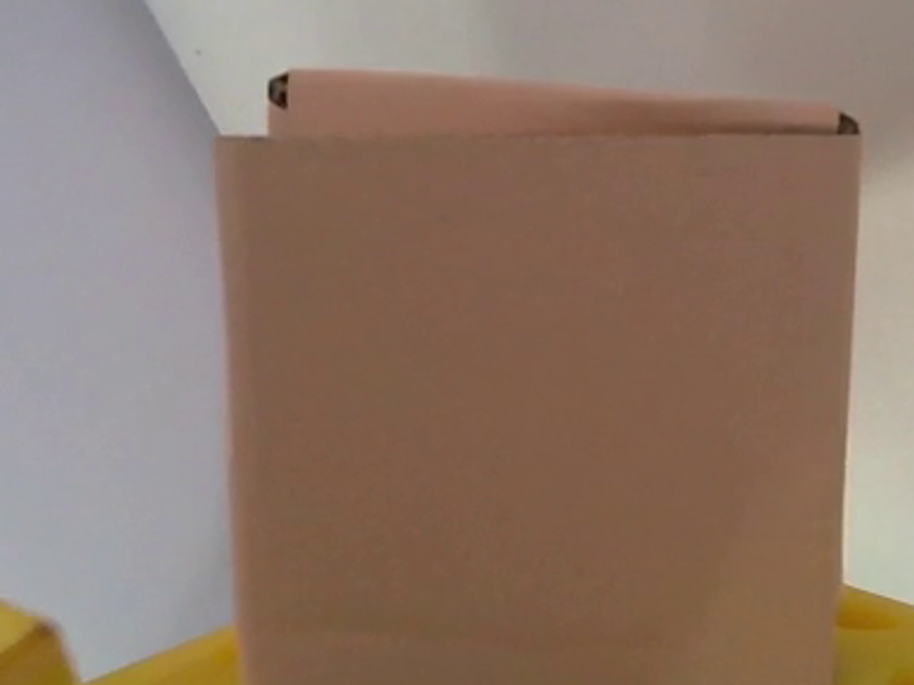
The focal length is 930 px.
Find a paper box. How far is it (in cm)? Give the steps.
Pixel: (539, 322)
Edge pixels: (232, 457), (841, 457)
Apparent size = 841 - 232 = 609 px
Actual size ≈ 3.9 cm
Distance = focal length × actual size / apparent size = 930 × 3.9 / 609 = 6.0 cm
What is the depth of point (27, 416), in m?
0.683
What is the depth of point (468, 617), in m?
0.060
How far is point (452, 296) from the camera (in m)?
0.058
